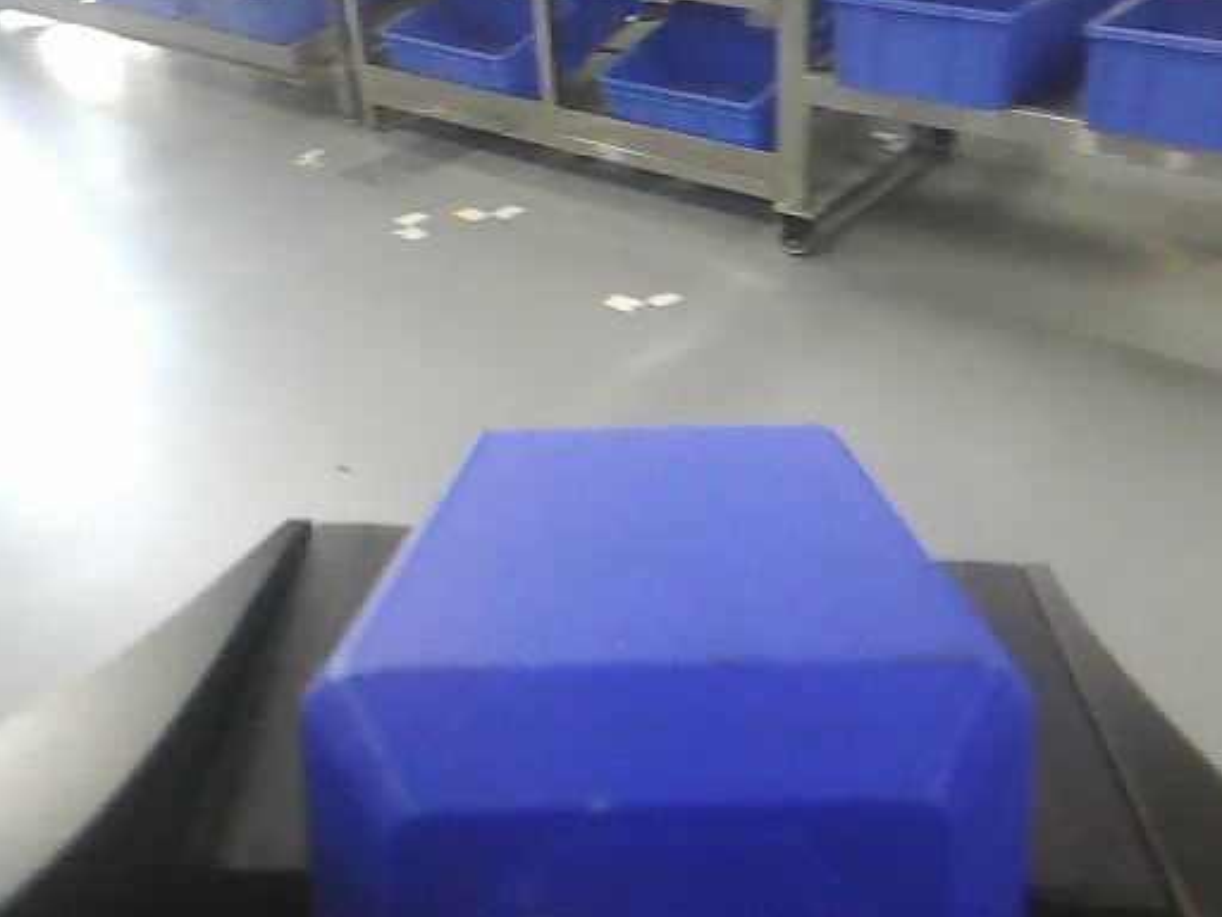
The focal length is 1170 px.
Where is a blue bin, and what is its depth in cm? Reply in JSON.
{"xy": [1196, 68], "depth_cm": 184.9}
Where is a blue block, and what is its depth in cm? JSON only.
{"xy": [664, 700], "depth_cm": 7.3}
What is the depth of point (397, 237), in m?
2.570
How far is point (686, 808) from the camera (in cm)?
6.7
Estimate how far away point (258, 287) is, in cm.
238.0
